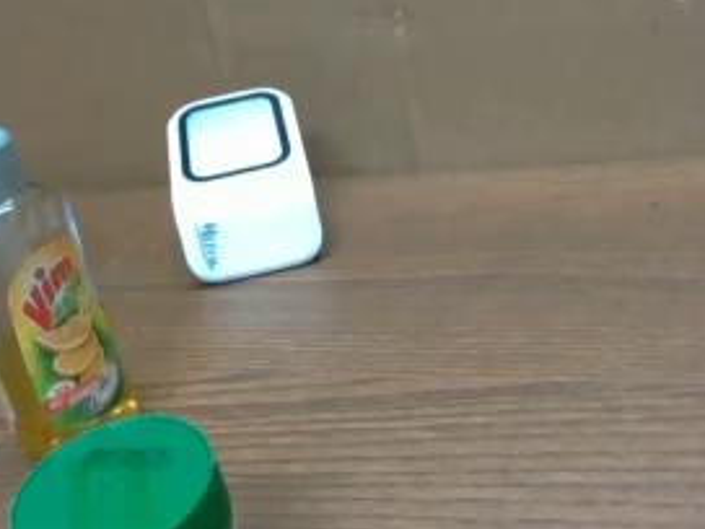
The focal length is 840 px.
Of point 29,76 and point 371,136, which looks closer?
point 371,136

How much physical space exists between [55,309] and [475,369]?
0.20 meters

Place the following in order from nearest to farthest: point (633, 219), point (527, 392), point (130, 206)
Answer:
point (527, 392) < point (633, 219) < point (130, 206)

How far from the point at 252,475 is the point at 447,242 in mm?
220

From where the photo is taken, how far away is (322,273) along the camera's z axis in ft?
1.77

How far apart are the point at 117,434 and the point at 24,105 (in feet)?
1.73

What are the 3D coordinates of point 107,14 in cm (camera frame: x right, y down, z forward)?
(-19.7, -20.1, 66.2)

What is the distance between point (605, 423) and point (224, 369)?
0.20m

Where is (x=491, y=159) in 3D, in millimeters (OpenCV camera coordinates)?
(104, -79, 631)

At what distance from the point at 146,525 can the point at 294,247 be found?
0.996ft

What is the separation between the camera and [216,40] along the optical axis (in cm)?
64.6

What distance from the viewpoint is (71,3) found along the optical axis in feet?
2.19

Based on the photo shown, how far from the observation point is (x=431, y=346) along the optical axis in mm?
449

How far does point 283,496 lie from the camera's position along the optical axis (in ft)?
1.22

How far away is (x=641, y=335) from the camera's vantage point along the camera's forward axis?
1.390 feet

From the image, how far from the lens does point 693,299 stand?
0.44 m

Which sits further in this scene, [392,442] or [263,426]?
[263,426]

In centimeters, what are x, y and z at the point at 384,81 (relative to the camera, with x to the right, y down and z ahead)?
(2.4, -13.7, 62.3)

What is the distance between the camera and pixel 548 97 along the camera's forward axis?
0.59 metres

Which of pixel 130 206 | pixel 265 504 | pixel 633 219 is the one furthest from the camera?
pixel 130 206

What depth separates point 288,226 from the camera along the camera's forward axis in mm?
536

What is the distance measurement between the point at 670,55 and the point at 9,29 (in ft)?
1.73

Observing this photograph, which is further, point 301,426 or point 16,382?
point 301,426
